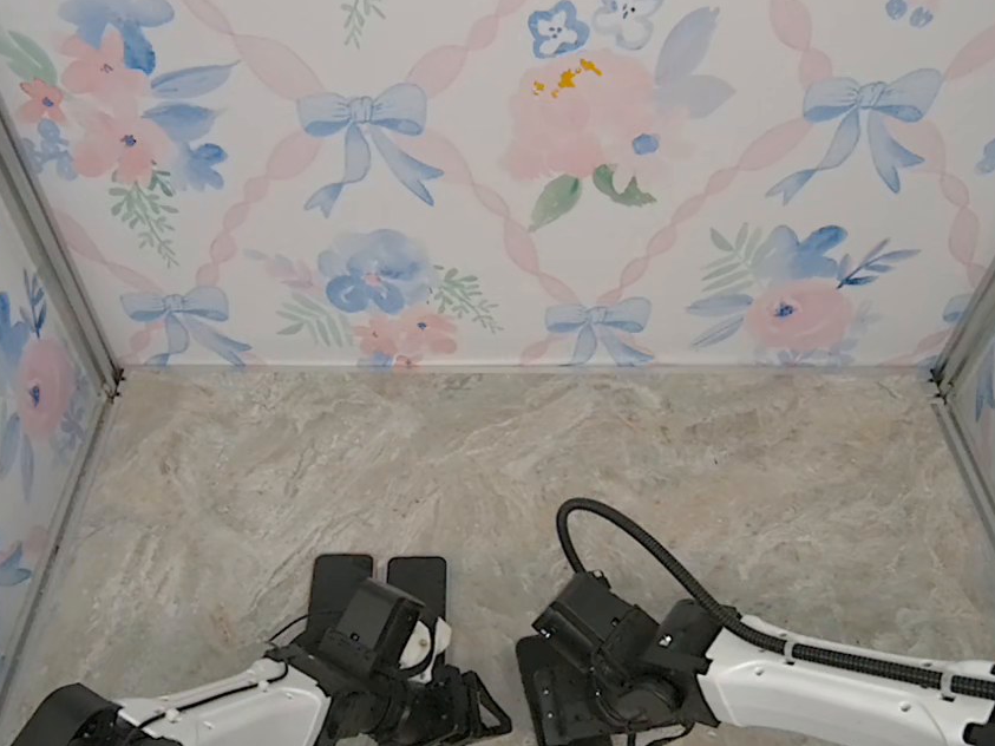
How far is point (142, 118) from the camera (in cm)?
97.9
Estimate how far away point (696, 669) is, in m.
0.600
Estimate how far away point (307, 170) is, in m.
1.033
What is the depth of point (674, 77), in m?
0.948
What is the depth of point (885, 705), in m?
0.514
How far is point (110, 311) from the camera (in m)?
1.183
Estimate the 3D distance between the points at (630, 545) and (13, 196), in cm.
82.4
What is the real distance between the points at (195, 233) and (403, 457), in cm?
37.9
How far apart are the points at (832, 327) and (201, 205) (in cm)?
85.0
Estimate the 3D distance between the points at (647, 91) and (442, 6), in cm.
23.8
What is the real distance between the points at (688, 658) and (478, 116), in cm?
65.6
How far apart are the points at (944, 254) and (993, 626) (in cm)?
46.6
